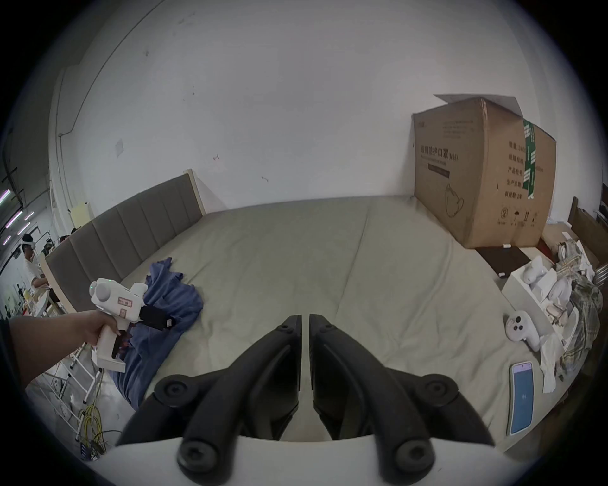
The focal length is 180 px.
Where along the depth axis is the surface at column 148, row 250, counting from the camera (inches)? Answer in a sentence.
Relative to the camera, the surface at column 148, row 250 sits at a depth of 30.8 inches.
What is the depth value of the surface at column 368, row 216 (inches)? Answer in a sentence.
The picture puts the surface at column 368, row 216 at a depth of 29.6 inches.
Is the camera closer to the surface at column 211, row 362 than to the surface at column 164, row 327? Reply YES or NO.
YES
What is the true 3D distance from the surface at column 164, row 327 to the surface at column 211, row 362 (inches)? Answer in a sentence.
The Euclidean distance from the surface at column 164, row 327 to the surface at column 211, row 362 measures 6.7 inches.
Find which of the surface at column 170, row 174 and the surface at column 353, row 260 lies farther from the camera. Answer in a sentence.
Of the surface at column 170, row 174 and the surface at column 353, row 260, the one with the larger depth is the surface at column 170, row 174.
